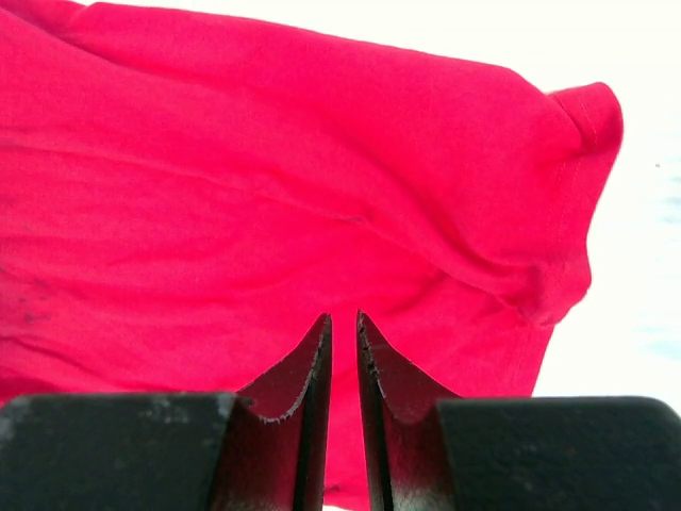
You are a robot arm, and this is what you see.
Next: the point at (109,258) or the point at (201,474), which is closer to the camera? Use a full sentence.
Checking the point at (109,258) against the point at (201,474), the one with less depth is the point at (201,474).
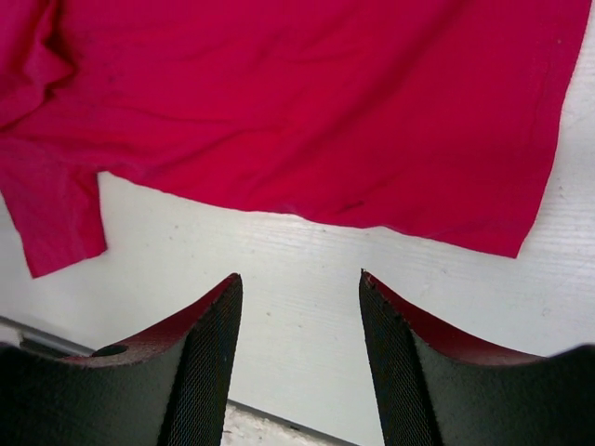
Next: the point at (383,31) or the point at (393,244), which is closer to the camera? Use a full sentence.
Checking the point at (383,31) against the point at (393,244), the one with less depth is the point at (383,31).
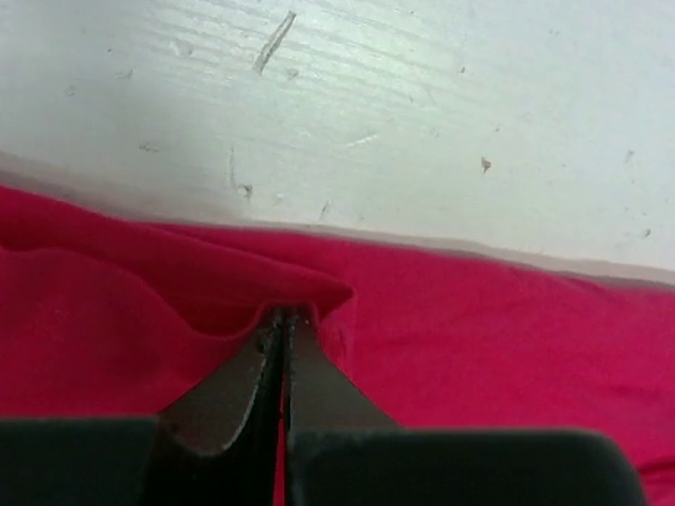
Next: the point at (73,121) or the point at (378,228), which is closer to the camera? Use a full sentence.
Checking the point at (73,121) against the point at (378,228), the one with less depth is the point at (73,121).
